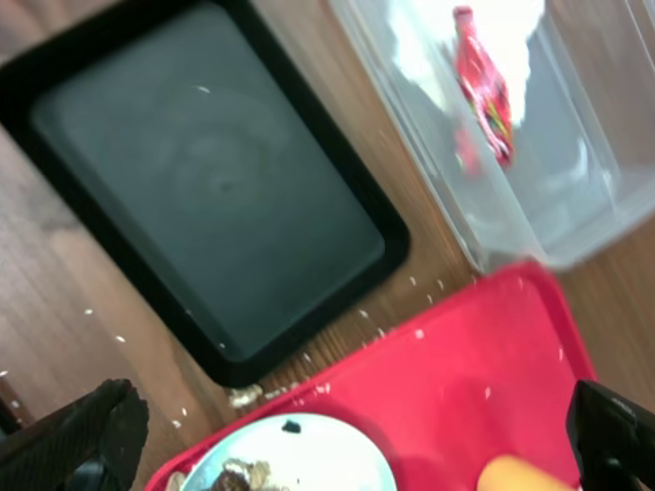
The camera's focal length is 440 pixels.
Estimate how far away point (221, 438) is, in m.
0.347
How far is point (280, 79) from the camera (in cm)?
35.7
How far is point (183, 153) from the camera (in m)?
0.342
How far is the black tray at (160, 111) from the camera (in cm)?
33.3
